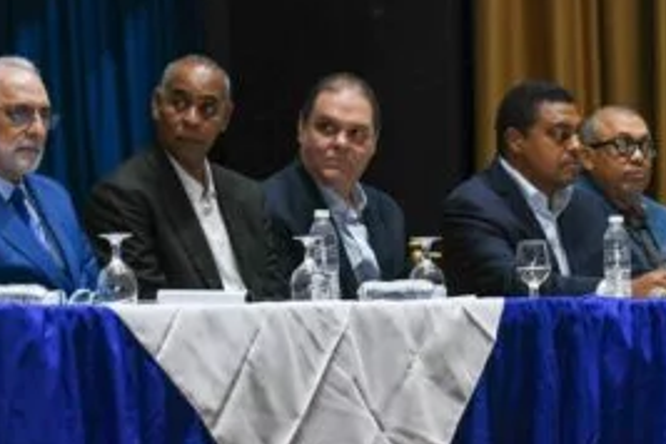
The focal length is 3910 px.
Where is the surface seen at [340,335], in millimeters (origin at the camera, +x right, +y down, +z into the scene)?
(13, 194, 6677)

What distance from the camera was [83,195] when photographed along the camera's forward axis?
12.0 metres

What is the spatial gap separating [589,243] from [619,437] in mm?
1443

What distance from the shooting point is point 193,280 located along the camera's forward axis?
8348mm

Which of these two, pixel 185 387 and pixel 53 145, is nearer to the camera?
pixel 185 387

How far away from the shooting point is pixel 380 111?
11.0 meters

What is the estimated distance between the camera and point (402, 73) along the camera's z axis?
1109cm

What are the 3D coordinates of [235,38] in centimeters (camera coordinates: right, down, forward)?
(-28, -52, 1116)

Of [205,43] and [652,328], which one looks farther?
[205,43]

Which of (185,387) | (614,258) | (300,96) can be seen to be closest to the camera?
(185,387)

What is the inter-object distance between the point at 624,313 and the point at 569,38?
4.34 metres

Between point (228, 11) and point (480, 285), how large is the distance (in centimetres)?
304

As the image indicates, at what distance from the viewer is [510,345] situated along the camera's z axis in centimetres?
704

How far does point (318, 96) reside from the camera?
852 centimetres

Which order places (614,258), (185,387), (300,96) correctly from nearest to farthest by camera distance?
(185,387) < (614,258) < (300,96)

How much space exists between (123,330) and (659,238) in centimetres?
321

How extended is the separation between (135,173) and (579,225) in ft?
3.27

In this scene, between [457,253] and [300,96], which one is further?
[300,96]

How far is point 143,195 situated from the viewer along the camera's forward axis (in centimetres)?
841

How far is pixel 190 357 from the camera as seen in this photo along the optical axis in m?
6.41

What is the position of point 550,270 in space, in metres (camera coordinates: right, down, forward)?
(0.43, 0.10, 7.68)

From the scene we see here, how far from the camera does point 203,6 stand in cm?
1182

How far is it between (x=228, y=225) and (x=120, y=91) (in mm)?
3504
